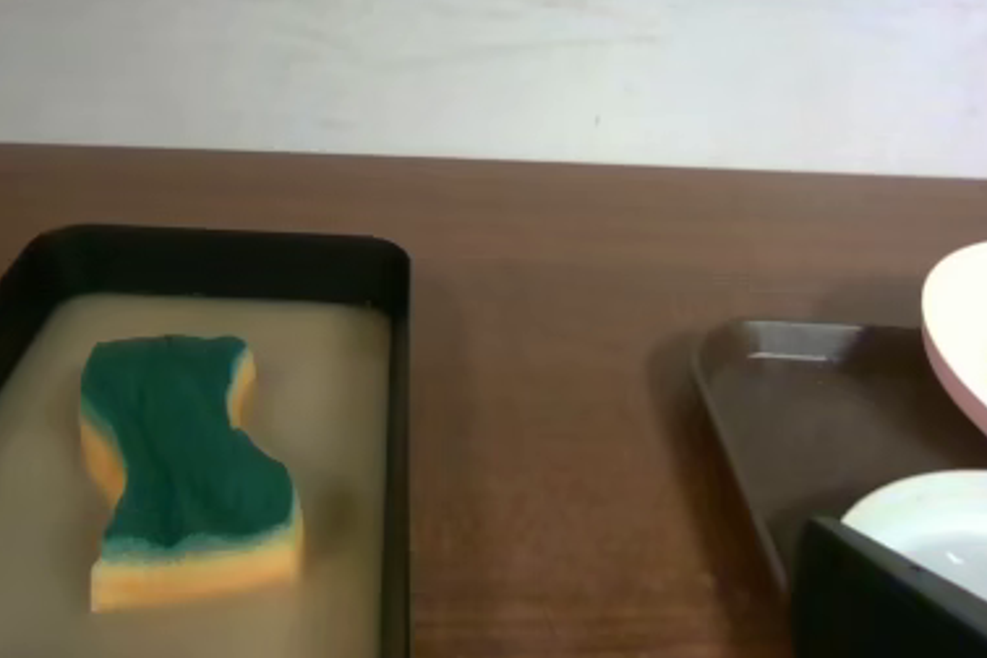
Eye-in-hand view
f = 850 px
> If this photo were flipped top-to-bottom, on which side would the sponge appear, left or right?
left
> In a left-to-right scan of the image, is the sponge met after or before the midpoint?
before
